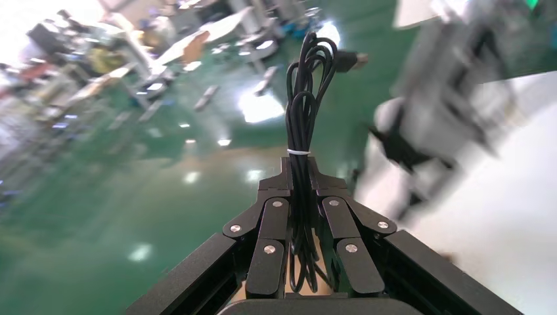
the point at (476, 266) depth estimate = 974 millimeters
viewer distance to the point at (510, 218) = 1025 millimeters
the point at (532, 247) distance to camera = 937 millimeters
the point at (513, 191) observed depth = 1085 millimeters
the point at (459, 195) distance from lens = 1176 millimeters
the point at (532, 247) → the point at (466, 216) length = 210 millimeters
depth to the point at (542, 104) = 1262 millimeters
